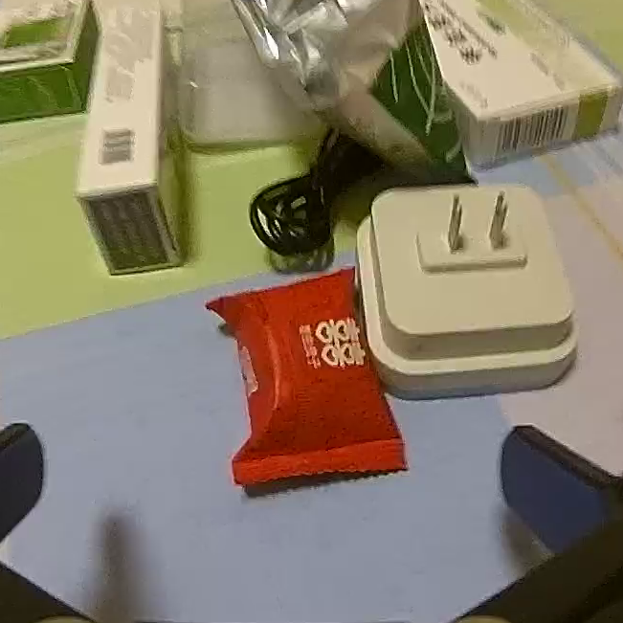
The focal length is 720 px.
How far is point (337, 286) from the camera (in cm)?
20.7
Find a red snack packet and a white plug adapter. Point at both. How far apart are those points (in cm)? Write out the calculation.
Red snack packet: at (322, 416), depth ≈ 18.8 cm
White plug adapter: at (465, 286), depth ≈ 19.5 cm
Gap in the image plane ≈ 5.3 cm
Depth gap = 19.5 − 18.8 = 0.7 cm
Distance = √(gap in the image plane² + depth gap²) = √(5.3² + 0.7²) = 5.3 cm
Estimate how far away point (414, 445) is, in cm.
19.4
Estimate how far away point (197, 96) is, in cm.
30.2
